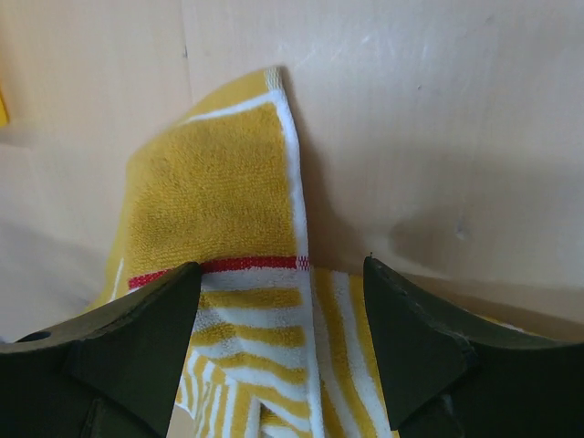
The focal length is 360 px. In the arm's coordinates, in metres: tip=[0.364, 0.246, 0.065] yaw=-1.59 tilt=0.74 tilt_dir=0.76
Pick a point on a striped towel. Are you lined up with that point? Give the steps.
Striped towel: pixel (280, 362)
Going straight down, the gripper lands at: (285, 265)
Offset right in the picture ≈ 0.003 m
Offset up in the picture ≈ -0.044 m
Picture right, in the arm's axes = (cos(yaw), sin(yaw)) = (cos(-1.59), sin(-1.59)) = (-0.019, -1.000)
Picture up, in the arm's axes = (-sin(yaw), cos(yaw)) = (1.000, -0.019)
Move = offset right × picture right + offset up × picture up = 0.003 × (-0.019, -1.000) + (-0.044) × (1.000, -0.019) = (-0.044, -0.002) m
New position = tip + move = (0.364, 0.246) + (-0.044, -0.002) = (0.320, 0.244) m
Distance to move = √((-0.044)² + (-0.002)²) = 0.044 m
Lined up (within 0.02 m)? 0.044 ≥ 0.02, so no
